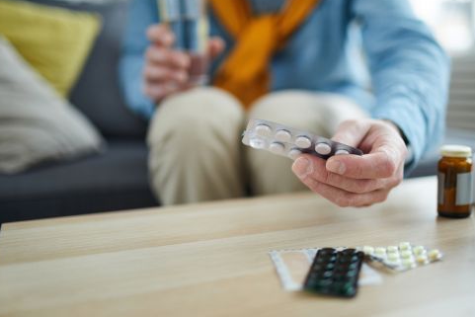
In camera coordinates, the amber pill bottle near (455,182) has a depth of 79.7 cm.
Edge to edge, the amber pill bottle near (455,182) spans 3.5 cm.
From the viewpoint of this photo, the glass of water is 104.9 cm away.
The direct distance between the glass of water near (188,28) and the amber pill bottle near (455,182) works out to 45.1 cm.
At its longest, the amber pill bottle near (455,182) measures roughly 7.8 cm.
